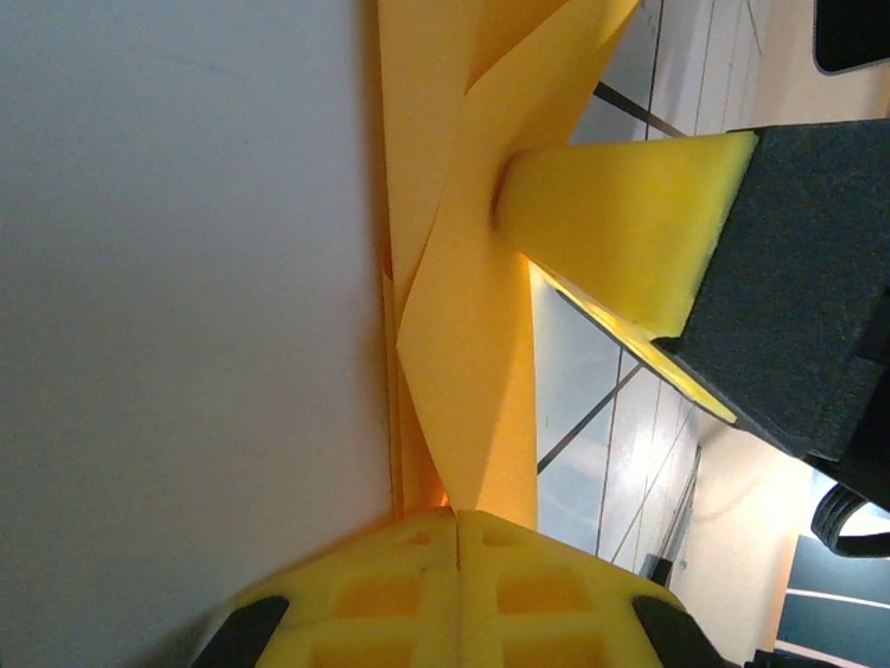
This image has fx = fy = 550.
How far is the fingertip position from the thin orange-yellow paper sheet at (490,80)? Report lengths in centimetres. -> 7.7 cm
